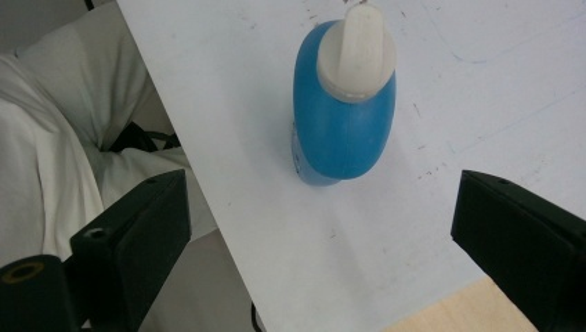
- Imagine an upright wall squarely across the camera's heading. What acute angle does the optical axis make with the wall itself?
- 6 degrees.
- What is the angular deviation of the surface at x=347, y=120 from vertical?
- 54 degrees.
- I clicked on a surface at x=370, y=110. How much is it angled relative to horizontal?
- 41 degrees.
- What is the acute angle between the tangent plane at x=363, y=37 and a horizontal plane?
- 12 degrees.
